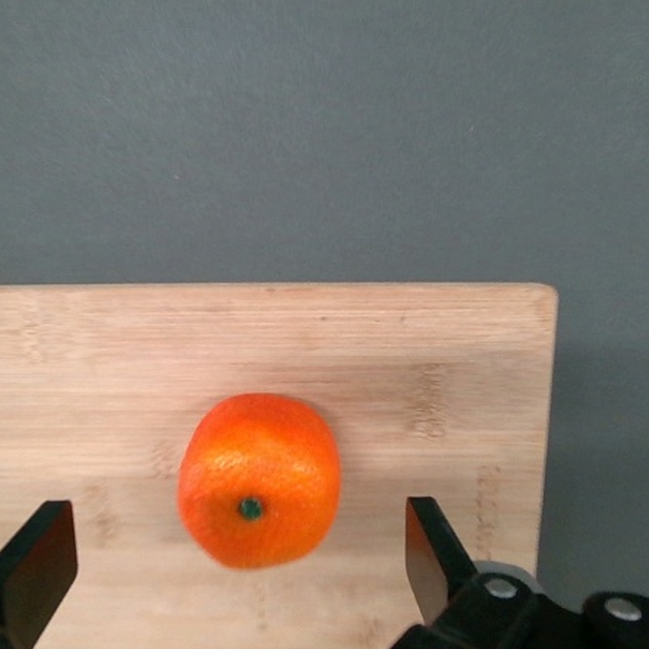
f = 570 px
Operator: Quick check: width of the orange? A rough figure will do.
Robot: 64 mm
